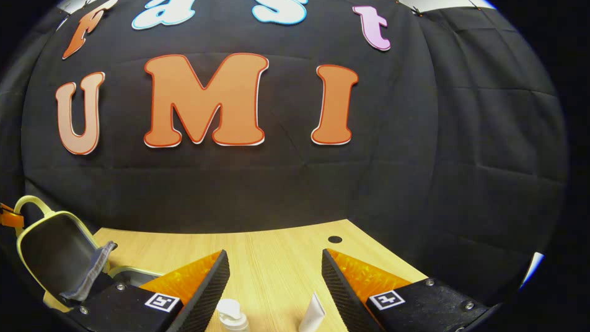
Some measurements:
1. which one closer to camera, the point at (116, 163) or the point at (394, 55)? Answer in JSON.
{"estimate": "point at (116, 163)"}
2. Which is more close to camera, the point at (251, 31) or the point at (425, 218)? Answer in JSON.
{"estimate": "point at (251, 31)"}
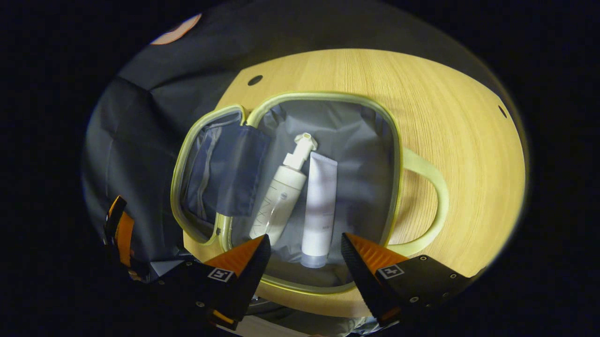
3. Which is more close to camera, the point at (280, 258) or the point at (199, 221)? Answer in JSON.
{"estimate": "point at (280, 258)"}
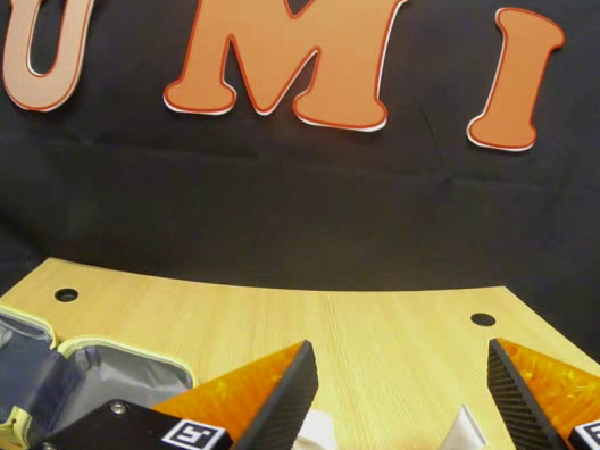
4. Which is more close to camera, the point at (357, 441) or the point at (357, 361)? Answer in JSON.
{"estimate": "point at (357, 441)"}
